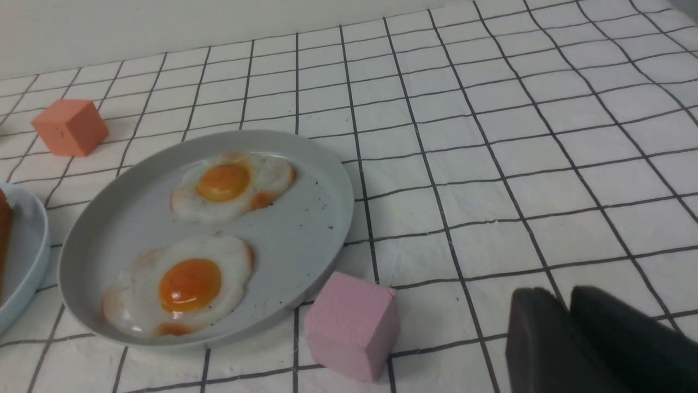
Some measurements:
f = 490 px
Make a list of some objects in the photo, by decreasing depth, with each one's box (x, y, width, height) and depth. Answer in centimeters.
orange cube: [31, 99, 78, 58]; 40.5 cm
brown toast: [0, 189, 14, 105]; 36.0 cm
fried egg: [170, 152, 127, 73]; 34.8 cm
light blue plate: [0, 183, 50, 152]; 33.3 cm
gray plate: [58, 130, 296, 219]; 31.6 cm
fried egg: [101, 235, 153, 103]; 28.8 cm
pink cube: [304, 272, 96, 110]; 22.7 cm

